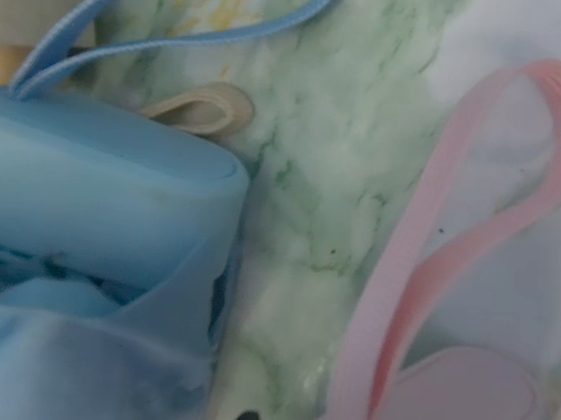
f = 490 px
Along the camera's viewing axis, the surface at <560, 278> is 0.092 m out.
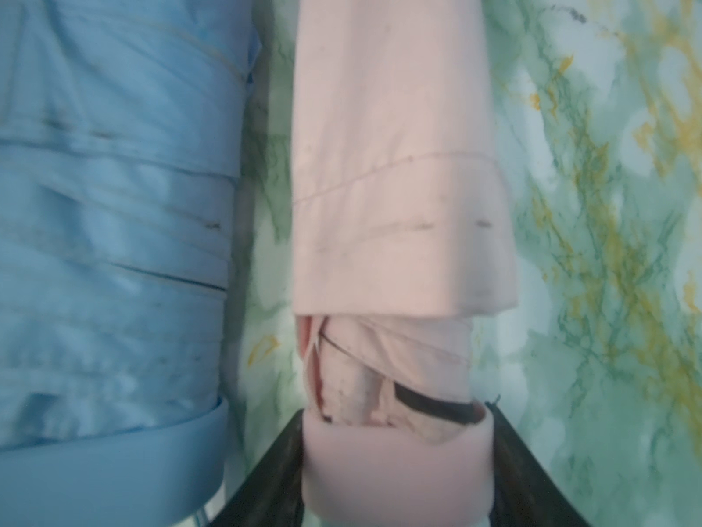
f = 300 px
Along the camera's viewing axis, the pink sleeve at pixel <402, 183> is 0.067 m out.
